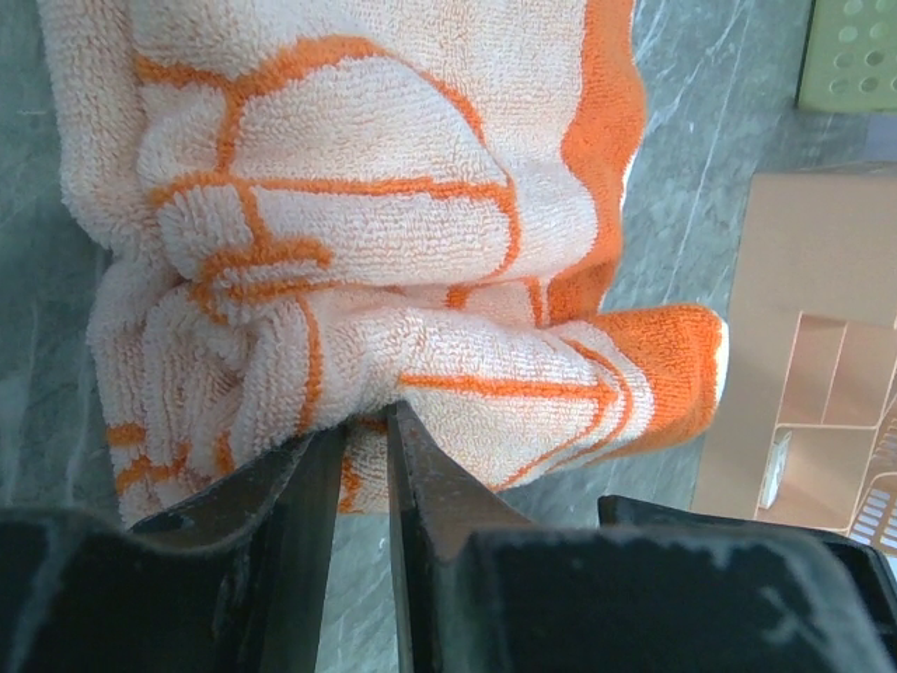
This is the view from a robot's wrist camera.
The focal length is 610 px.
Question: How far are you from the towel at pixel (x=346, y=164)? Measure from the fingertips. Use cm. Number only.
Answer: 6

